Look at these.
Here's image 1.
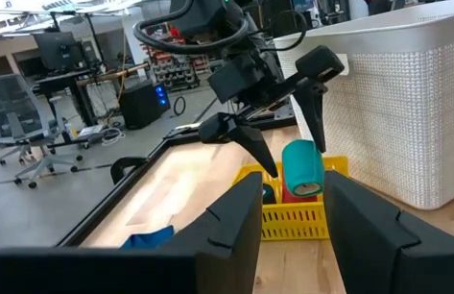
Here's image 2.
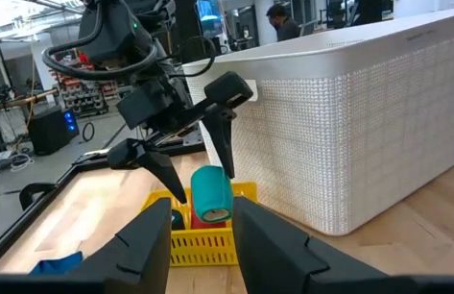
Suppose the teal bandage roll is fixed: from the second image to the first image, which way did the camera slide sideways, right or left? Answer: left
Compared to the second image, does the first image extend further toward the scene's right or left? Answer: left
